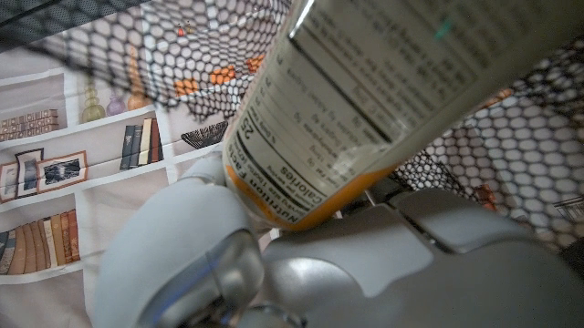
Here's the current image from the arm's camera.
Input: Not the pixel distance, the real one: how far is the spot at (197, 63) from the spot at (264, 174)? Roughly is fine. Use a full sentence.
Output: Taking depth into account, the spot at (197, 63) and the spot at (264, 174) are 56 centimetres apart.
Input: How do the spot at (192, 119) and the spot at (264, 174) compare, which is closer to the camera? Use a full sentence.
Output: Between the spot at (192, 119) and the spot at (264, 174), the one closer to the camera is the spot at (264, 174).
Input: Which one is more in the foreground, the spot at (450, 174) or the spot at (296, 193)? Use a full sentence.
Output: Between the spot at (450, 174) and the spot at (296, 193), the one that comes first in depth is the spot at (296, 193).
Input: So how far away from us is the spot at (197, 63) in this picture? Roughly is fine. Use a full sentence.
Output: The camera is separated from the spot at (197, 63) by 52 centimetres.
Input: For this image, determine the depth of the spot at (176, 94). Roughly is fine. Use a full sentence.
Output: The range from the camera to the spot at (176, 94) is 50 centimetres.
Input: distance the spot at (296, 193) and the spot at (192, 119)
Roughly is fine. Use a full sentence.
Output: A straight line from the spot at (296, 193) to the spot at (192, 119) would be 49 centimetres long.
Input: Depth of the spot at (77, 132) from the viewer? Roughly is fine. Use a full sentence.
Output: The range from the camera to the spot at (77, 132) is 49 centimetres.
